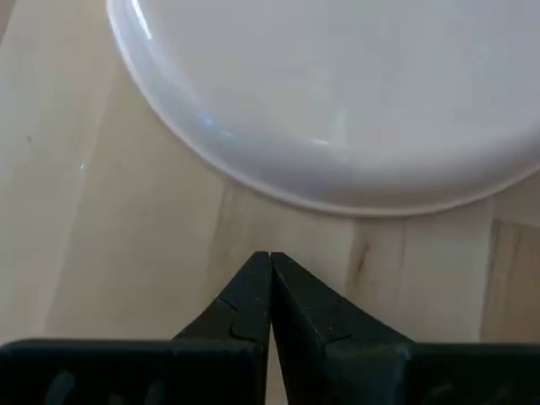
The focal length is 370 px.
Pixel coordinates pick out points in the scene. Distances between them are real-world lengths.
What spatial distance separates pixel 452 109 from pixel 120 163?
0.329 ft

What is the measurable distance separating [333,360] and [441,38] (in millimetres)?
100

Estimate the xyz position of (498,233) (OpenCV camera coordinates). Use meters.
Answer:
(0.070, 0.009, 0.117)

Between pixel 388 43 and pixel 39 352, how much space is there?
0.114m

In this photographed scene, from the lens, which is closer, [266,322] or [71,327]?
[266,322]

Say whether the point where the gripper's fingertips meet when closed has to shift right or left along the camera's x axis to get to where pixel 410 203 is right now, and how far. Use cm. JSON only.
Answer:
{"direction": "right", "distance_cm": 4.1}

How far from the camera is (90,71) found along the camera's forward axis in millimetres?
116

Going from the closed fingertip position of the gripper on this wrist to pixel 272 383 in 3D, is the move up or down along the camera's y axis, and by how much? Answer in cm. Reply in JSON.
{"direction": "down", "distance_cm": 3.2}

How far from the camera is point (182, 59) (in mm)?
106

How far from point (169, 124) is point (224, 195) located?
28 mm

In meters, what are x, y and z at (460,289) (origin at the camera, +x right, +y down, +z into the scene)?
(0.057, 0.026, 0.113)

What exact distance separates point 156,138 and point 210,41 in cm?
3.4

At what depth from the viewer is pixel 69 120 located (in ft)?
0.371

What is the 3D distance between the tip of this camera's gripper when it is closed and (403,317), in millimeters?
41

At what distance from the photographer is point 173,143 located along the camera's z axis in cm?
11.4

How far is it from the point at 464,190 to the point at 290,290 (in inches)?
2.61

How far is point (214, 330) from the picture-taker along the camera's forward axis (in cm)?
6.0

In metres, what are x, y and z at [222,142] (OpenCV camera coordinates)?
(-0.014, -0.018, 0.107)

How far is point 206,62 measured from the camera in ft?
0.349

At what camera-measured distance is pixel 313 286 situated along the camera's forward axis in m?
0.081

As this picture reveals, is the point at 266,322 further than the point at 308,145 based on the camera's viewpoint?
No

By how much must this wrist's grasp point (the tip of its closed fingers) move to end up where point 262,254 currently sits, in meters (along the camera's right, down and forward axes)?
(-0.003, -0.005, -0.008)

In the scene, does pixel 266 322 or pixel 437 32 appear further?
pixel 437 32

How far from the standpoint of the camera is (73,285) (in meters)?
0.106

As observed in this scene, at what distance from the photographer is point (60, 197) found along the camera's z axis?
4.31 inches
